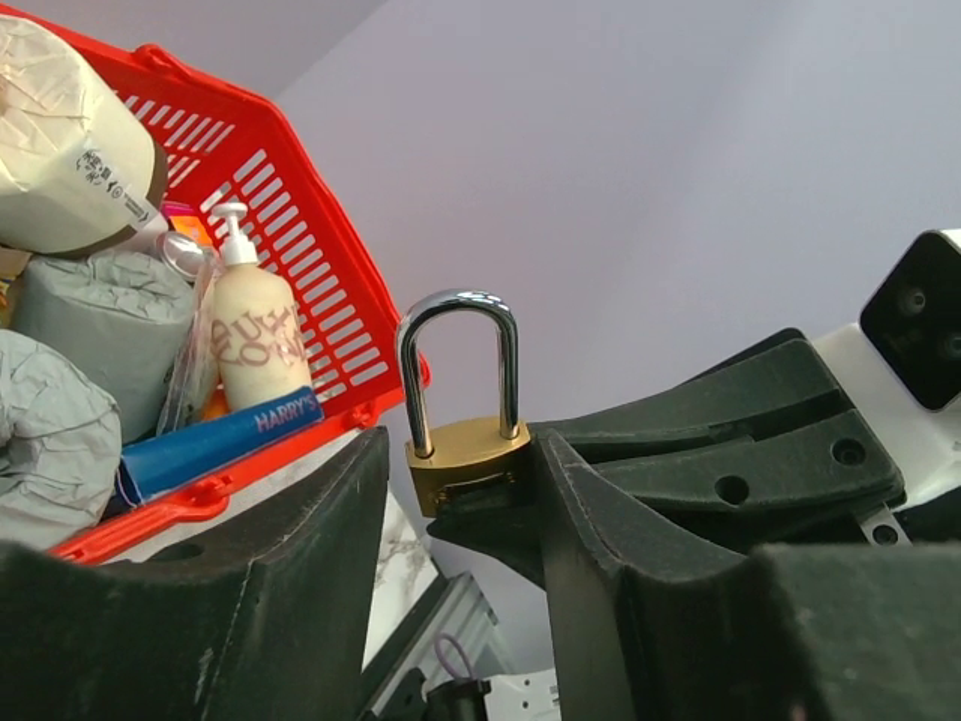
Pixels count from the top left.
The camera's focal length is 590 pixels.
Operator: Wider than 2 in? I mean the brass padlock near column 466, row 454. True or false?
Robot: False
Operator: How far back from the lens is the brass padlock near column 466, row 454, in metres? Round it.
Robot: About 0.14 m
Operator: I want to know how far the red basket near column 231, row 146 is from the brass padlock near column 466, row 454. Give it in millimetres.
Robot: About 540 mm
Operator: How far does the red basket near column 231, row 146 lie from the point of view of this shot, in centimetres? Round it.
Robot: About 56 cm
